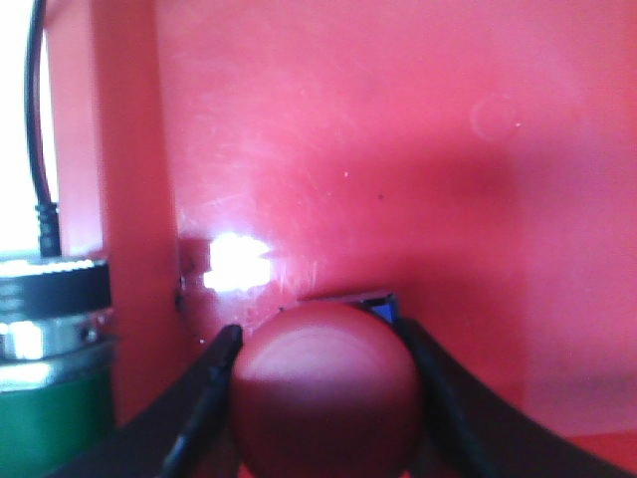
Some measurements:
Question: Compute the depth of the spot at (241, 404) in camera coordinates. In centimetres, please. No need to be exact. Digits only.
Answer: 9

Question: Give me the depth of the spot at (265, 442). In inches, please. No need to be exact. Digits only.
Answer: 3

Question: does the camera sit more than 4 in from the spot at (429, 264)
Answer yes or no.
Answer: yes

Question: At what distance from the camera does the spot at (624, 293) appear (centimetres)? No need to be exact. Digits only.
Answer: 17

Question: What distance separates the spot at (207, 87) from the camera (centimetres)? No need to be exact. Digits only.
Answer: 17

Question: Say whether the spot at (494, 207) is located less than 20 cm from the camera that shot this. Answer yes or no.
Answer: yes

